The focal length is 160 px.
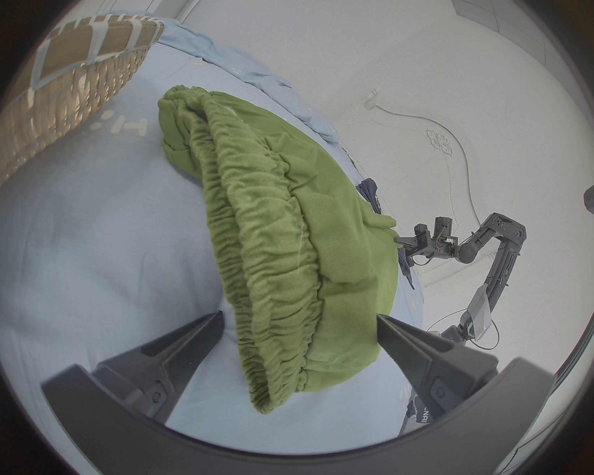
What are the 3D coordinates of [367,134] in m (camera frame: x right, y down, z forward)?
(0.515, -0.754, 0.990)

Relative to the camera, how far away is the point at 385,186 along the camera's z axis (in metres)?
0.91

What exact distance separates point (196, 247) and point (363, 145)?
1.27 meters

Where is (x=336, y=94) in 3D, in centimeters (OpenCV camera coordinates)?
(40.4, -148.7, 128.9)

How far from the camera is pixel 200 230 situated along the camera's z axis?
0.09 meters

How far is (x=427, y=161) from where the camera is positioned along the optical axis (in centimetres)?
72.1

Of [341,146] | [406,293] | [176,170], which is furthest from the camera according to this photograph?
[341,146]

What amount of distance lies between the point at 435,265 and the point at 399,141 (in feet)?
2.58

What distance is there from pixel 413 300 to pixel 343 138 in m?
1.22

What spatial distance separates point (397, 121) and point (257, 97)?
1.01 m

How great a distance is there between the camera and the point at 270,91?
1.497 ft

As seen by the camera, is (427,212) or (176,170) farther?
(427,212)

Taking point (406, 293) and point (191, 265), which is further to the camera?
point (406, 293)

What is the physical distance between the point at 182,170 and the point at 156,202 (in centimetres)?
3.7

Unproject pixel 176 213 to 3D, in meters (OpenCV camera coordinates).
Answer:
(-0.073, -0.015, 0.083)

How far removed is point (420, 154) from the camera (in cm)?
74.6

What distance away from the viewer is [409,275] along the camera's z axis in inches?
21.39

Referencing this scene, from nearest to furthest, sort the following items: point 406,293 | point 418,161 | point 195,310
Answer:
point 195,310 < point 406,293 < point 418,161

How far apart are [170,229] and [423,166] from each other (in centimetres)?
112.6

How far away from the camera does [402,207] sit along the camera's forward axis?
83.1 centimetres

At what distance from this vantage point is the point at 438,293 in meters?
0.66

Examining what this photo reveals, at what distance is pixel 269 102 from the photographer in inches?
16.35

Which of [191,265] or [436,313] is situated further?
[436,313]
